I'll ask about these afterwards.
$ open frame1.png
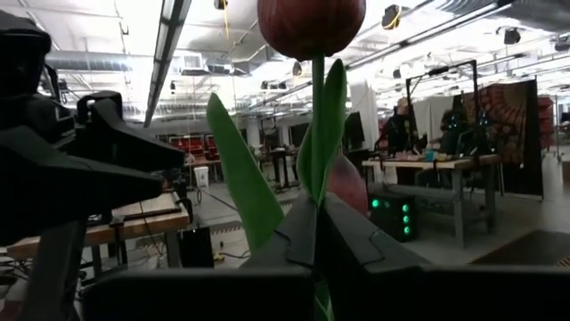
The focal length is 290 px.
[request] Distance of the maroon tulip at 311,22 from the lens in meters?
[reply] 0.09
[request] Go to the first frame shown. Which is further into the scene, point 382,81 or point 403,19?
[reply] point 382,81
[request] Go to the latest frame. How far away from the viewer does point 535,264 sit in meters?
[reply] 2.20
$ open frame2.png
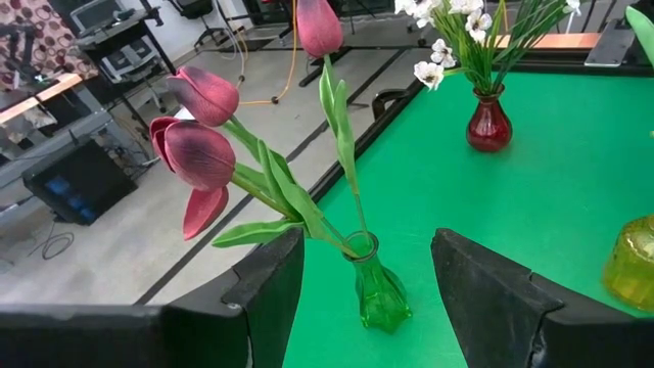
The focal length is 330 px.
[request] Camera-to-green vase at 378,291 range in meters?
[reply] 0.34
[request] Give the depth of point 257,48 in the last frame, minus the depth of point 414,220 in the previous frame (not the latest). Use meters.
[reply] 0.77
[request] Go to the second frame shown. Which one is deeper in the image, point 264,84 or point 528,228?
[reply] point 264,84
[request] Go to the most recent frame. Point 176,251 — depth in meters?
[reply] 1.81
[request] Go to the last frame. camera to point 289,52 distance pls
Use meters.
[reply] 3.46
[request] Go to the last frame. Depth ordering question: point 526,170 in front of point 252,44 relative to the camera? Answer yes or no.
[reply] Yes.
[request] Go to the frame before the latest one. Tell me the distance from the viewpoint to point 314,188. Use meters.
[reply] 0.10
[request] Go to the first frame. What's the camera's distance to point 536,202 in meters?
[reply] 3.74
